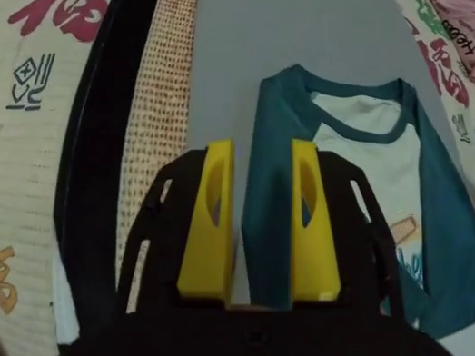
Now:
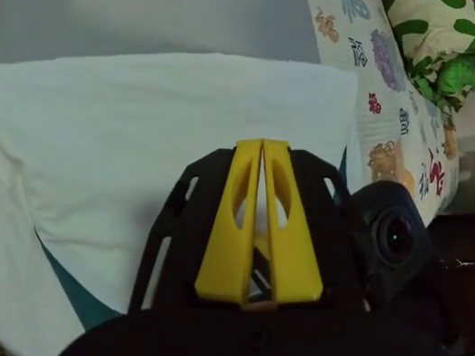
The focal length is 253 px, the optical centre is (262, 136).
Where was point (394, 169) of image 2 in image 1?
out of view
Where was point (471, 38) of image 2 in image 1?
out of view
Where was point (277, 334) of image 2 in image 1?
on the gripper
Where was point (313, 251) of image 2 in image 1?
on the gripper
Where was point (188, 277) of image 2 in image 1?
on the gripper
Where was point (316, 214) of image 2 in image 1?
on the gripper
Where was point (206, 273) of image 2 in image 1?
on the gripper
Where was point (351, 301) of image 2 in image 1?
on the gripper
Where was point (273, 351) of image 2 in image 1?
on the gripper
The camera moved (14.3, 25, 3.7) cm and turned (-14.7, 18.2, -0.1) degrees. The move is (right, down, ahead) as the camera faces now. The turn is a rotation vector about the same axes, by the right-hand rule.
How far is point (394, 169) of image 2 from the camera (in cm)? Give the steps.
Same point in image 1: out of view, so can't triangulate
Estimated depth ≈ 50.7 cm
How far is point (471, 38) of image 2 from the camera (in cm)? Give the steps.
Same point in image 1: out of view, so can't triangulate
Estimated depth ≈ 54.1 cm
